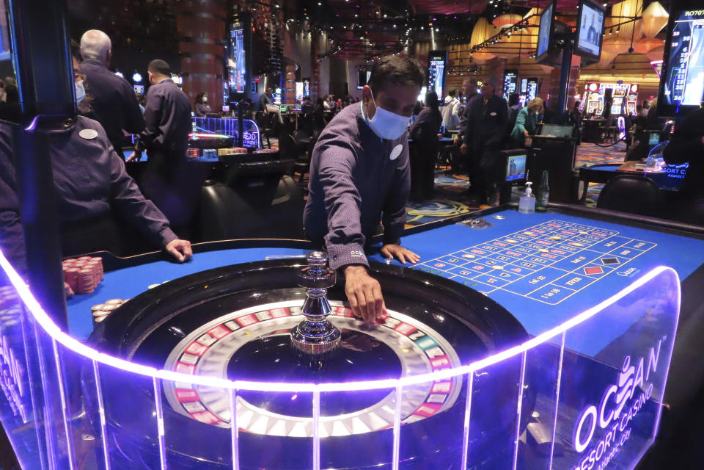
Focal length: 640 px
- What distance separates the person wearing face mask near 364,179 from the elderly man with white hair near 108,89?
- ~7.2 feet
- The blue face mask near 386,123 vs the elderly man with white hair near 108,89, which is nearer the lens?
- the blue face mask
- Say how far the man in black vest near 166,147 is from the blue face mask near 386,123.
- ~7.7 feet
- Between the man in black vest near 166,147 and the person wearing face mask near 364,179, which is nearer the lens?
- the person wearing face mask
